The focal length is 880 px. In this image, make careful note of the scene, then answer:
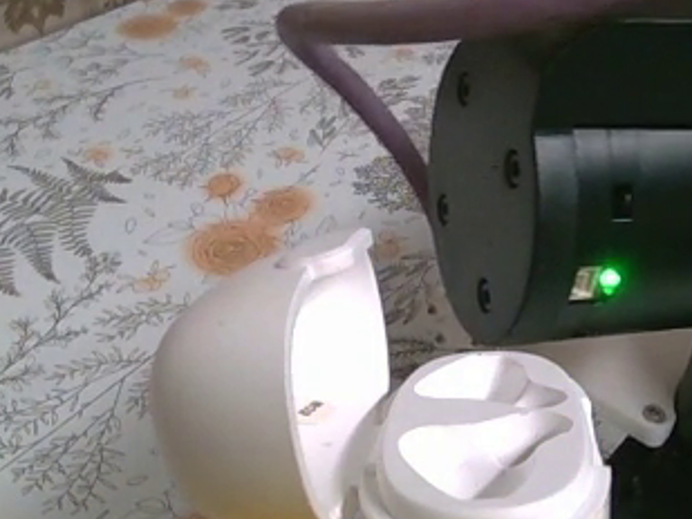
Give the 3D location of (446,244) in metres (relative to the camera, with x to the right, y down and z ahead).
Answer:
(0.021, -0.003, 0.176)

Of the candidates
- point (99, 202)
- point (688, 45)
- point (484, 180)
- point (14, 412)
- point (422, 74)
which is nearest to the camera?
point (688, 45)

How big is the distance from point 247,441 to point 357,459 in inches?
0.60

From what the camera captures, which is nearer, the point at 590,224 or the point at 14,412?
the point at 590,224

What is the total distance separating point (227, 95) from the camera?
575 mm

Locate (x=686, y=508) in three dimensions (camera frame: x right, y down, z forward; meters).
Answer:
(0.083, 0.061, 0.201)

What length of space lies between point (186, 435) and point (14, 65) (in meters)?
0.60

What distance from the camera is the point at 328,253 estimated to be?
7.8 centimetres

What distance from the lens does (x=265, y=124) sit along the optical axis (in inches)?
21.54

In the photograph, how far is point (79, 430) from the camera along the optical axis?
366 mm

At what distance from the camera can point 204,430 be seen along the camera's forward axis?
66 mm

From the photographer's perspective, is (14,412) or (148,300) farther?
(148,300)

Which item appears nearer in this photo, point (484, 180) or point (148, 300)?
point (484, 180)

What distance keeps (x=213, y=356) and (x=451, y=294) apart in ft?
0.37

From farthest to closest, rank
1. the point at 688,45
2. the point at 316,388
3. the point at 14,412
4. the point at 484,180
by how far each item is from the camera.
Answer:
the point at 14,412
the point at 484,180
the point at 688,45
the point at 316,388

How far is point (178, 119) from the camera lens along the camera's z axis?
0.55 metres

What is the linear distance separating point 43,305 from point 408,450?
1.248 feet

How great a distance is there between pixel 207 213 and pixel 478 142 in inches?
13.25

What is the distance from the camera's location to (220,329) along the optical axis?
67 mm

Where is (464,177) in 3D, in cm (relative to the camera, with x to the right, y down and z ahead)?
(2.2, -1.5, 16.2)

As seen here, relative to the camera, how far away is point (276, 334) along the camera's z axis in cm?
6.5

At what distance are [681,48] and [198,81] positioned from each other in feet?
1.61

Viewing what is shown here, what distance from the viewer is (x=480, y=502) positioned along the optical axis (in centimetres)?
6.4
